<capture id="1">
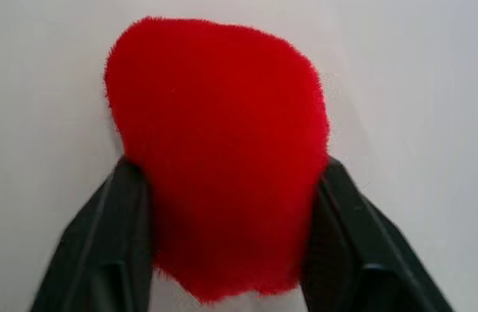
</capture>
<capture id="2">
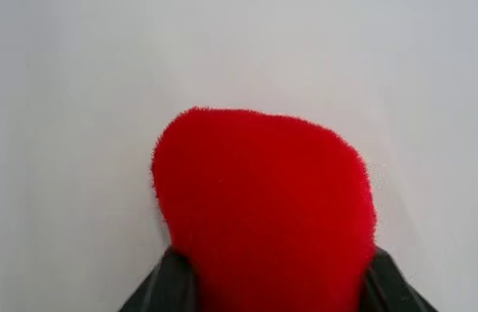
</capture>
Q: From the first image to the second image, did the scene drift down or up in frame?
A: down
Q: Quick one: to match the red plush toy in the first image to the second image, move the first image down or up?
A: down
